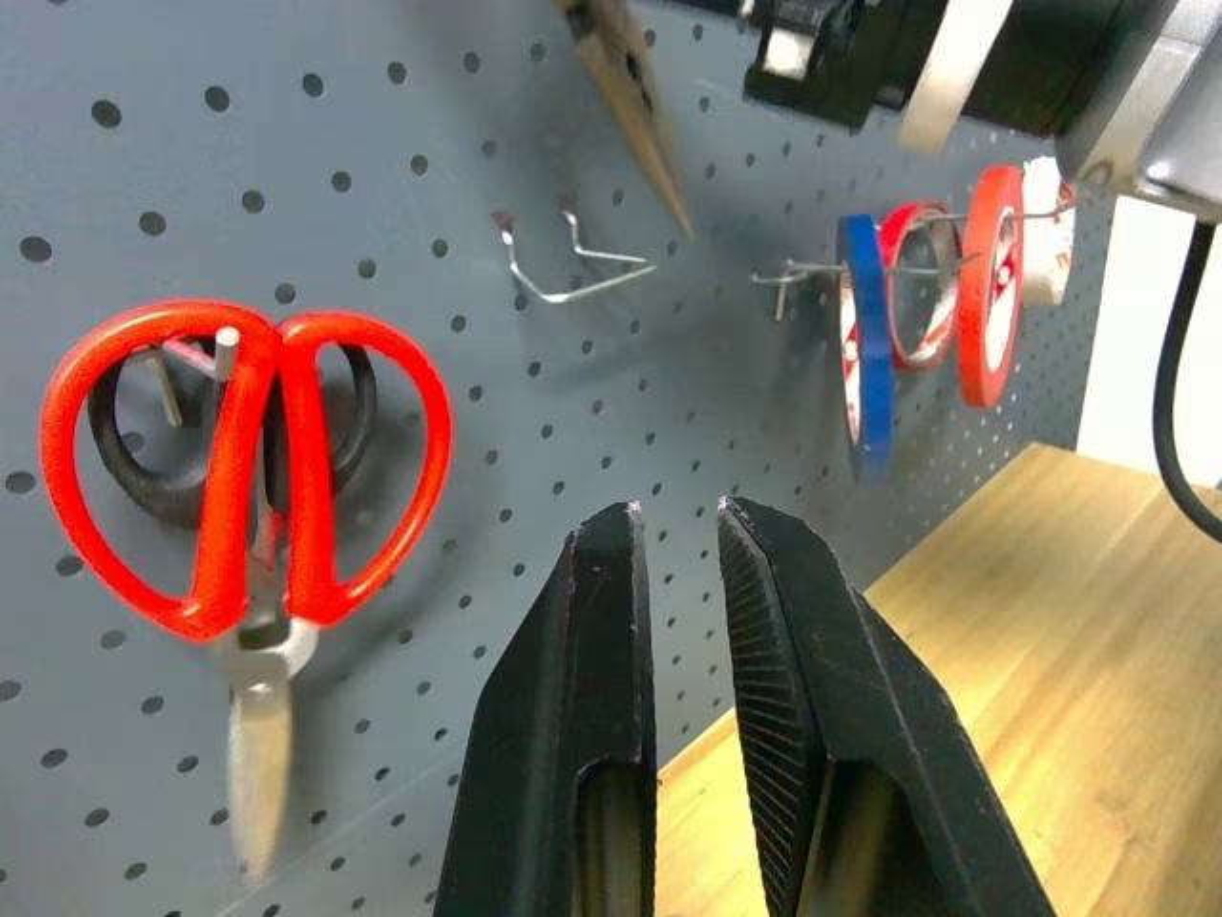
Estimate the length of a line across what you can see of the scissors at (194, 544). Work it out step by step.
Real size ≈ 7.7 cm
Endpoints: (45, 476), (347, 615)
Size in pixels = √((347 − 45)² + (615 − 476)²) = 332 px
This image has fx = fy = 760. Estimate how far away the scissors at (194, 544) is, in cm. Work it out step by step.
Distance from the camera = focal length × real size / size in pixels = 760 × 7.7 / 332 = 17.6 cm
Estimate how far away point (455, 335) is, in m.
0.238
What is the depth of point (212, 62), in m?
0.178
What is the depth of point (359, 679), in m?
0.253
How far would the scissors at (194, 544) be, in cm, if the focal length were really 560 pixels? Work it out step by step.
Distance from the camera = focal length × real size / size in pixels = 560 × 7.7 / 332 = 13.0 cm
